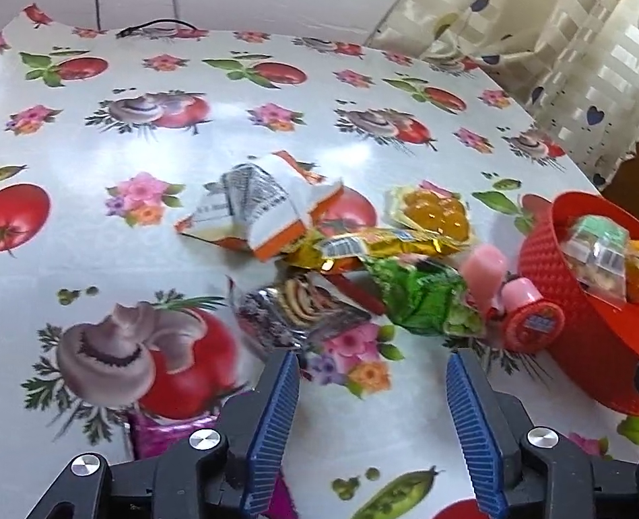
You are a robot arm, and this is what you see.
Distance of pixel x=524, y=388 from the lens?
approximately 23.7 centimeters
How far is it from pixel x=444, y=207 over to pixel x=259, y=120?
approximately 19.2 centimeters
In this image, is pixel x=422, y=72 over 80 centimeters away from the camera?
no
Who is nearer to the camera, pixel x=330, y=306 or pixel x=238, y=512?
pixel x=238, y=512
How much farther from the viewer is pixel x=259, y=120 than pixel x=44, y=462?
approximately 23.2 centimeters
what is distance of pixel x=444, y=207 to the camera
approximately 31.8 centimeters
Say how far pixel x=44, y=462 is from pixel x=422, y=72.
approximately 67.6 centimeters
